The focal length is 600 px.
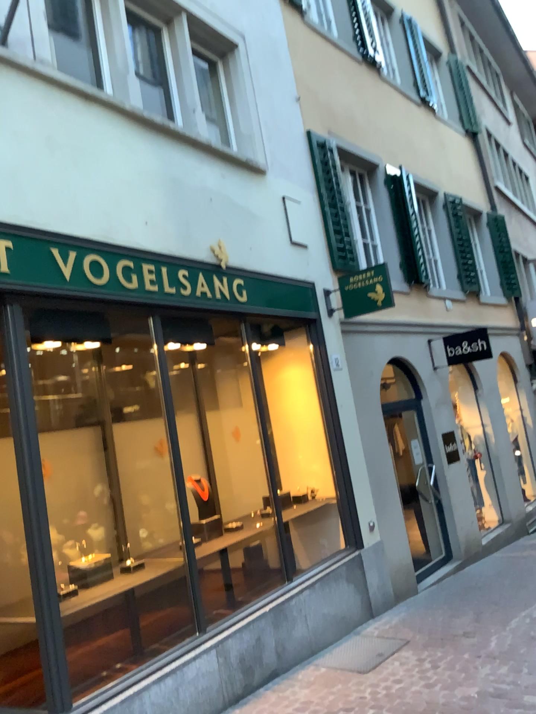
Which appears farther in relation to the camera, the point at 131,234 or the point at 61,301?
the point at 131,234

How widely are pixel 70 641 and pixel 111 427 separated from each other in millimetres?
1485

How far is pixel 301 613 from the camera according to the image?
190 inches

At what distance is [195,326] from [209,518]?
1.54 m

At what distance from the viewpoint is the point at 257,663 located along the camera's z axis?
14.0ft

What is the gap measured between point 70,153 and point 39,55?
644 millimetres

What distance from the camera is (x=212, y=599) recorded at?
4.47m

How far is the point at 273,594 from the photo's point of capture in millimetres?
4629

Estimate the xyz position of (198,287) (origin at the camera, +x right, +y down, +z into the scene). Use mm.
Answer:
(-534, -484, 4656)

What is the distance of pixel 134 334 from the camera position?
4191mm

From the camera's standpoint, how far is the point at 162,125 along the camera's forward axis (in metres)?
4.70

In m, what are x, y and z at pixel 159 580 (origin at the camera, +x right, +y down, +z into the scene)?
(-0.73, 1.57, 4.05)

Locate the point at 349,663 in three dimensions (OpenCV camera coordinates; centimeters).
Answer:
(61, 234, 445)

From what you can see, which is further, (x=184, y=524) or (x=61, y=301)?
(x=184, y=524)

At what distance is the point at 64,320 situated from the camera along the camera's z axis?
3.72 metres

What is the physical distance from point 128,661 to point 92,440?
5.03 feet

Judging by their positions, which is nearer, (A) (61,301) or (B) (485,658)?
(A) (61,301)

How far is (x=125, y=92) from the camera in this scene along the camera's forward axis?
4465 mm

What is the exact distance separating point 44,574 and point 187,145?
3400mm

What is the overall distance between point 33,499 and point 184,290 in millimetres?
1939

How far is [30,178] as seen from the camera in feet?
11.6
